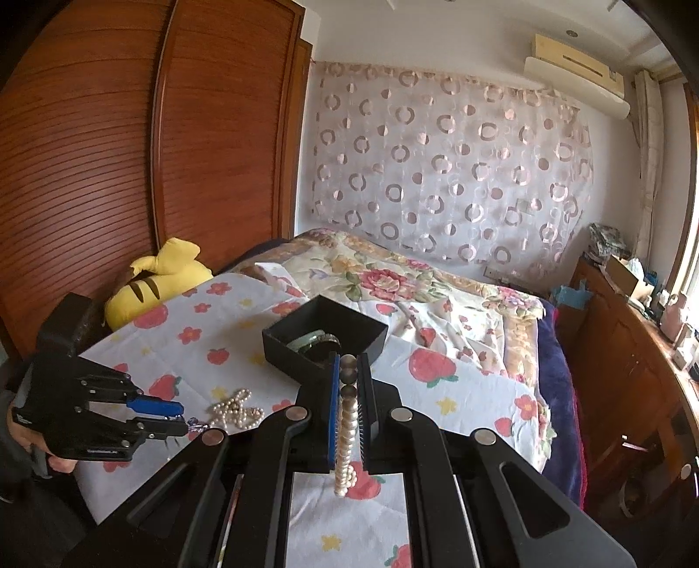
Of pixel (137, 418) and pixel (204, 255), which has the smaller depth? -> pixel (137, 418)
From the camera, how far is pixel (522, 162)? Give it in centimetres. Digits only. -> 145.6
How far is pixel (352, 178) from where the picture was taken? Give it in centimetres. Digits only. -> 208.9
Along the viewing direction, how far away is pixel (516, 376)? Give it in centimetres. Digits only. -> 73.8
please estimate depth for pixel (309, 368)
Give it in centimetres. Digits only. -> 31.3
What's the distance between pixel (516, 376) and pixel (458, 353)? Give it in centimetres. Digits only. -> 23.3
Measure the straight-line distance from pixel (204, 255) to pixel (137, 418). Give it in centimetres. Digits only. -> 101.8
